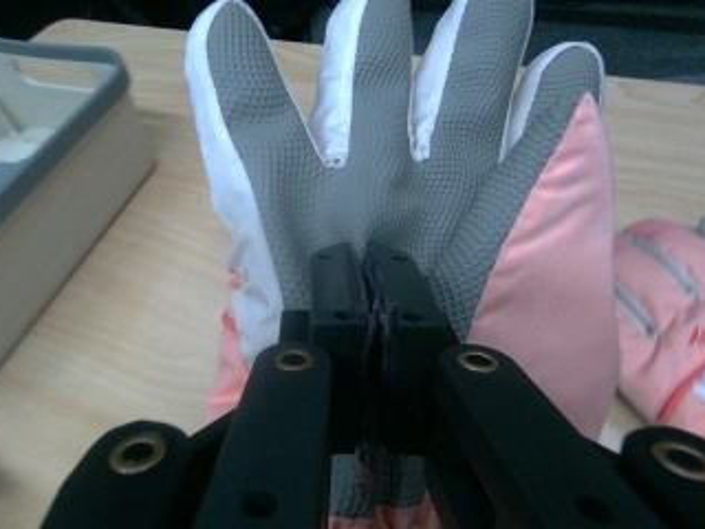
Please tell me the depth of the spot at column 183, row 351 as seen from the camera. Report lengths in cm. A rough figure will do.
About 28 cm from the camera.
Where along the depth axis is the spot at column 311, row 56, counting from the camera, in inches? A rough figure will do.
The depth is 18 in.
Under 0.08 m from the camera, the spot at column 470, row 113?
nope
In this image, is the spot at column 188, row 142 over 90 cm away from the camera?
nope
